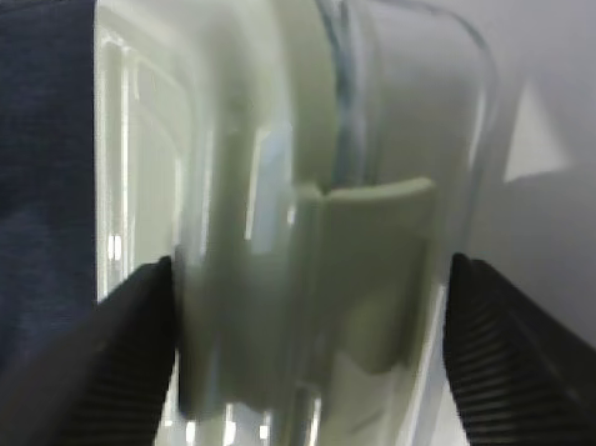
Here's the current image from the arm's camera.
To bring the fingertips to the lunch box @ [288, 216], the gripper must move 3 millimeters left, 31 millimeters up and 24 millimeters back.
